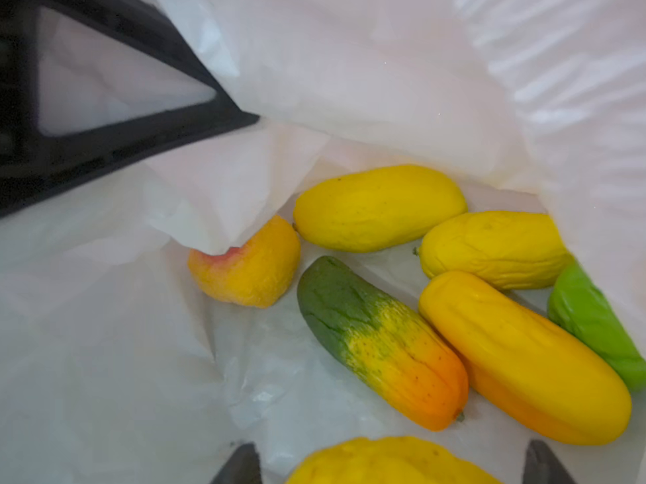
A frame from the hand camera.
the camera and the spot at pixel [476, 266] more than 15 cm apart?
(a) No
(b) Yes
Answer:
b
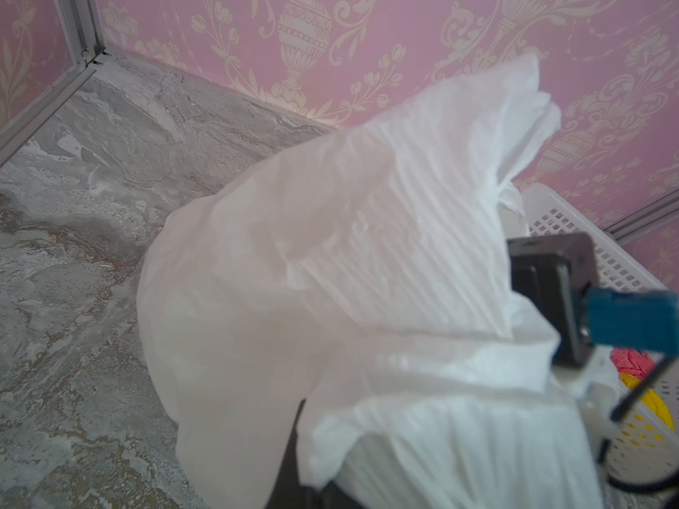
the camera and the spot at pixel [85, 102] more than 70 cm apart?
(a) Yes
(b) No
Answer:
b
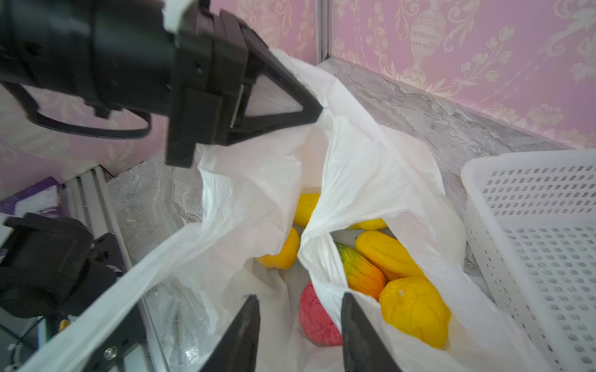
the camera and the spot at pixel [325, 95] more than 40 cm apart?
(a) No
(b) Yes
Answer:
a
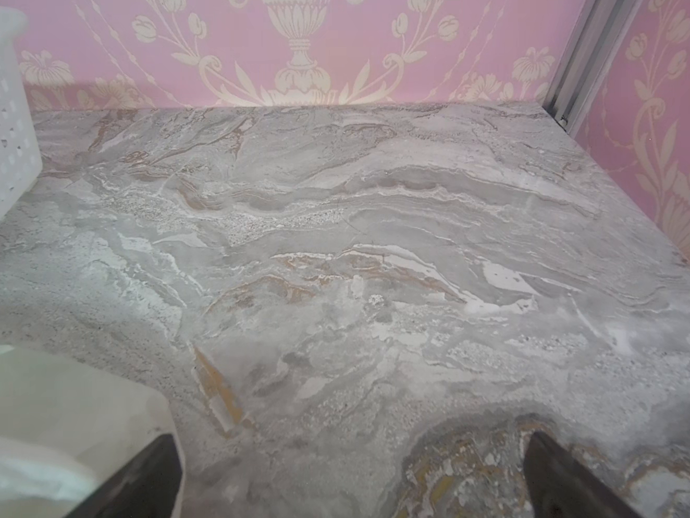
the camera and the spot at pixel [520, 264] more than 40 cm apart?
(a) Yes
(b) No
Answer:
b
